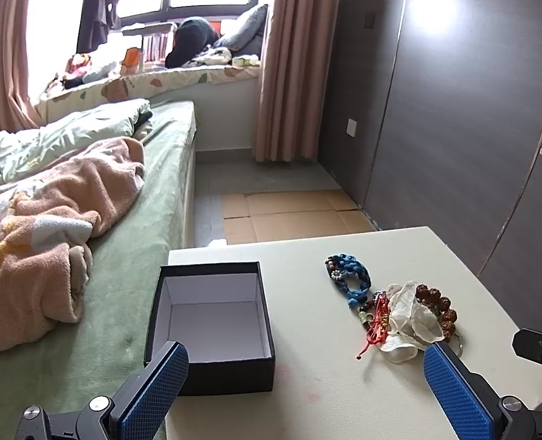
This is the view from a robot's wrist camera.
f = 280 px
- which is nearer, the point at [483, 370] or the point at [287, 48]
Reply in plain English.
- The point at [483, 370], it seems.
- depth check: the point at [386, 408] vs the point at [303, 368], which is farther
Reply in plain English.
- The point at [303, 368] is deeper.
- Which of these two is further from the camera: the point at [491, 88], the point at [184, 292]? Reply in plain English.
- The farther one is the point at [491, 88].
- Find the distance between the point at [386, 408] and the point at [303, 368]. (in mm) No need to be exact. Reply in plain English.
- The distance is about 91 millimeters.
- Please tell me the depth of the point at [60, 258] as seen from the camera. (in mm) No need to be exact. Reply in plain English.
- Close to 266 millimeters.
- Give an estimate of the distance between the point at [287, 48] and the point at [184, 292]. (in mm) No need to be exact. Reply in plain English.
- roughly 1544 millimeters
- how far is the point at [60, 258] from the point at [483, 370] in real life
(in mm) No need to be exact. Reply in plain English.
- I'd say 510 millimeters.
